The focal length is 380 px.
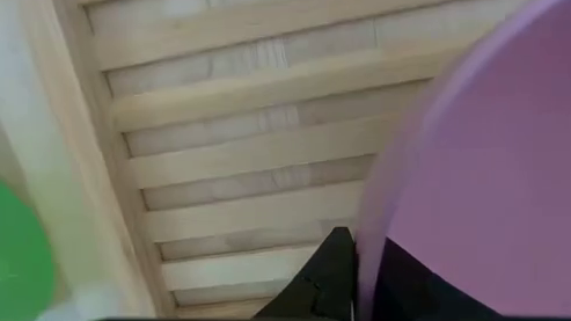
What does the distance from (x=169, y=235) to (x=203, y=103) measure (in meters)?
0.066

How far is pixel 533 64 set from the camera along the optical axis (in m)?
0.100

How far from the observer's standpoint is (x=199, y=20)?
0.160m

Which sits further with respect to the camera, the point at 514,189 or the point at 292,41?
the point at 292,41

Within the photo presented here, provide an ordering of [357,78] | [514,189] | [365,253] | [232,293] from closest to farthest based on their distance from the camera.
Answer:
[365,253] < [514,189] < [357,78] < [232,293]

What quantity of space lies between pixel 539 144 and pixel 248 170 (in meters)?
0.114

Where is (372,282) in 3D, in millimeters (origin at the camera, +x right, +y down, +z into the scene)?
(18, 26, 77)

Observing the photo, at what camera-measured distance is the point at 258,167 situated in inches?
6.69

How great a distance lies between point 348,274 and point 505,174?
0.075 m

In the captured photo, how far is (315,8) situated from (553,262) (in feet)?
0.431

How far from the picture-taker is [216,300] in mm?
190

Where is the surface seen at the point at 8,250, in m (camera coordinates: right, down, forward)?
(-0.147, 0.048, 0.205)

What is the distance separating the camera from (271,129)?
0.543ft

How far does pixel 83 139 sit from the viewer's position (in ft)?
0.551

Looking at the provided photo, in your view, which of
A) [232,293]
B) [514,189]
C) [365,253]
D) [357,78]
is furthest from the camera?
[232,293]

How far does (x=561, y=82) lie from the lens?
0.345 ft

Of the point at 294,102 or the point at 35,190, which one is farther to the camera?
the point at 35,190

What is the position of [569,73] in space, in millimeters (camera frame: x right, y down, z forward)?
(82, -25, 103)

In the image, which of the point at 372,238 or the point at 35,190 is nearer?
the point at 372,238

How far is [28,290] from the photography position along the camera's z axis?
20.8 centimetres

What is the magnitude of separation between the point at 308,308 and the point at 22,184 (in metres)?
0.194

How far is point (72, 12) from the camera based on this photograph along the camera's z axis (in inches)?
6.47

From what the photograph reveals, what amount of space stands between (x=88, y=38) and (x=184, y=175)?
0.232 feet
